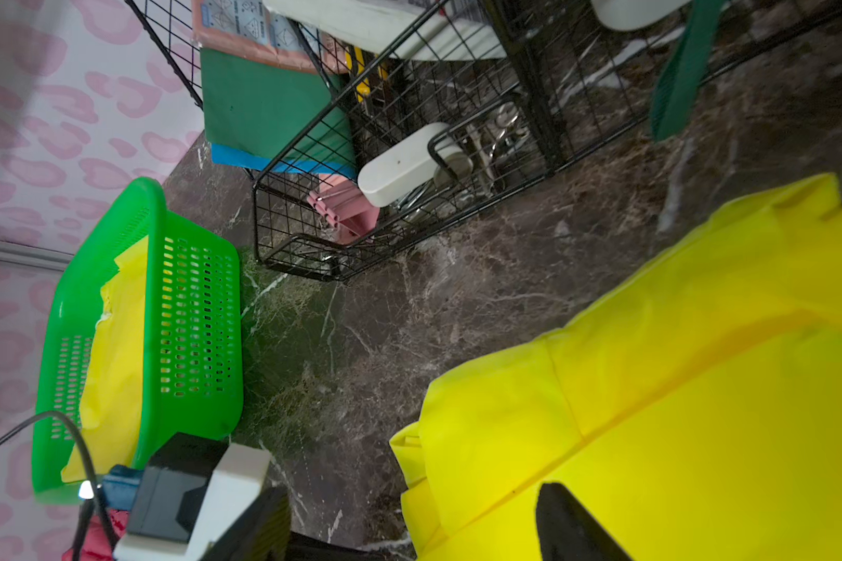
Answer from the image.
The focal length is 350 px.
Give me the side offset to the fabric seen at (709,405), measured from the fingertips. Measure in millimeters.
right 121 millimeters

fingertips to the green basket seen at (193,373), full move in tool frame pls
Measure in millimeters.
left 185 millimeters / down 94 millimeters / forward 182 millimeters

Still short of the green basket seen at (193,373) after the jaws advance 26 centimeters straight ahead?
no

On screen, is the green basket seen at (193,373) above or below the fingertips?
above

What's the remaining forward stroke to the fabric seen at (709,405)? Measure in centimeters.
4.8 centimeters

